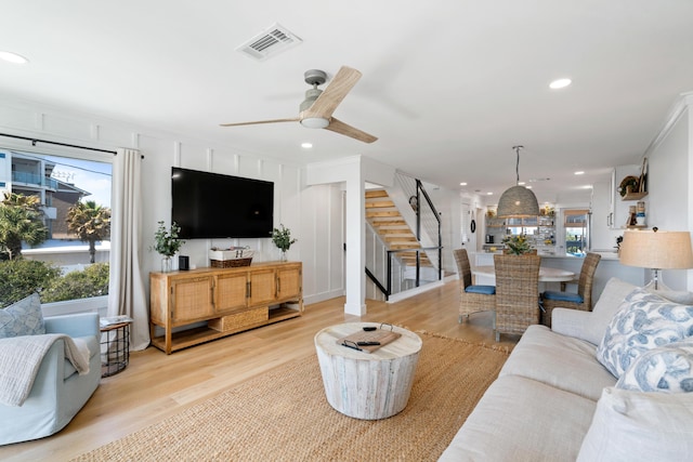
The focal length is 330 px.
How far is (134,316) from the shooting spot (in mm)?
3541

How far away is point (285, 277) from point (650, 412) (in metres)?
4.22

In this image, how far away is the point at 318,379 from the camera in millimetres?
2801

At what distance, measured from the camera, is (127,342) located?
3229 mm

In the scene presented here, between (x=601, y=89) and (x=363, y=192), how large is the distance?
10.1ft

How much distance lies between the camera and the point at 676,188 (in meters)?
3.19

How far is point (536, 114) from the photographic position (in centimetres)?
325

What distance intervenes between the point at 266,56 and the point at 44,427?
8.80ft

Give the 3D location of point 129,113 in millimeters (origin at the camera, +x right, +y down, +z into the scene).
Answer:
(-2115, -1150, 3244)

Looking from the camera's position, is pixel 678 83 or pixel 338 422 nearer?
pixel 338 422

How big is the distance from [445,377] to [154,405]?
228 cm

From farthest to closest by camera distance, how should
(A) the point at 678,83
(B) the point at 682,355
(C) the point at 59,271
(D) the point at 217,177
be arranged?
1. (D) the point at 217,177
2. (C) the point at 59,271
3. (A) the point at 678,83
4. (B) the point at 682,355

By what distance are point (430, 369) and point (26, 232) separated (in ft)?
12.9

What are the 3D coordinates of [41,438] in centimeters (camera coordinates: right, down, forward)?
(-186, 127, 203)

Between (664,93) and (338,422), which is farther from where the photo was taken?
(664,93)

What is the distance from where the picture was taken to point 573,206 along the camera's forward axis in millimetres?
9938

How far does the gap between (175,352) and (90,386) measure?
39.8 inches

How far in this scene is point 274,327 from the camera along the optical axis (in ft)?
14.3

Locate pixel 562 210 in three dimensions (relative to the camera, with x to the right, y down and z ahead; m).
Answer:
(6.60, -0.63, 10.18)

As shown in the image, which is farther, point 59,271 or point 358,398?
point 59,271

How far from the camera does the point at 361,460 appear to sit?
183cm

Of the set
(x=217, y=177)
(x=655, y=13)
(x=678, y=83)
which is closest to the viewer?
(x=655, y=13)

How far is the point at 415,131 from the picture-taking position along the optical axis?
150 inches
